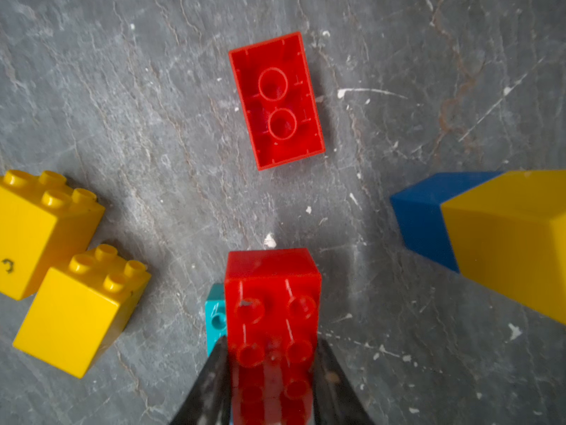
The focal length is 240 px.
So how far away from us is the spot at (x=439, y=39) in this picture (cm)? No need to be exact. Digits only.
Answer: 13
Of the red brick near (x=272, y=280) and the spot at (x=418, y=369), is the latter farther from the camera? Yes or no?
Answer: Yes
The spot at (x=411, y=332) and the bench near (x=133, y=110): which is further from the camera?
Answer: spot at (x=411, y=332)
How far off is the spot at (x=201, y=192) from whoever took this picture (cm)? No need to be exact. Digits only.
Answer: 13
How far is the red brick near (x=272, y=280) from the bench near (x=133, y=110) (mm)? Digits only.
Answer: 108
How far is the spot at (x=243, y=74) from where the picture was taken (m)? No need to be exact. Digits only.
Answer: 0.10
